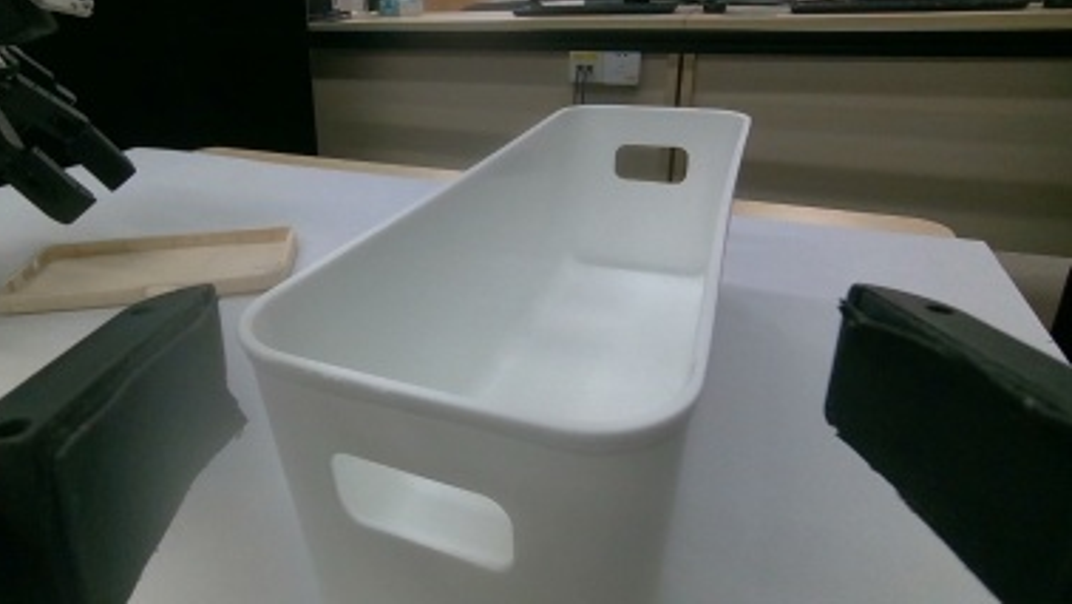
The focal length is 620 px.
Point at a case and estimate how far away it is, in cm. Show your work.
Location: (146, 267)
Edge pixels: (5, 282), (296, 256)
Size in the image = sqrt((296 - 5)**2 + (282 - 256)**2) = 292 px
Actual size ~ 17.8 cm
Distance = focal length * actual size / size in the image = 620 * 17.8 / 292 = 37.8 cm
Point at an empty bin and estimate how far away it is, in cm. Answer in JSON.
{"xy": [537, 319], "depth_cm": 32.5}
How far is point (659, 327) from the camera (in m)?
0.313
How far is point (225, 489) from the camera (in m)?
0.223
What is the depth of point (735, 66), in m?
1.396
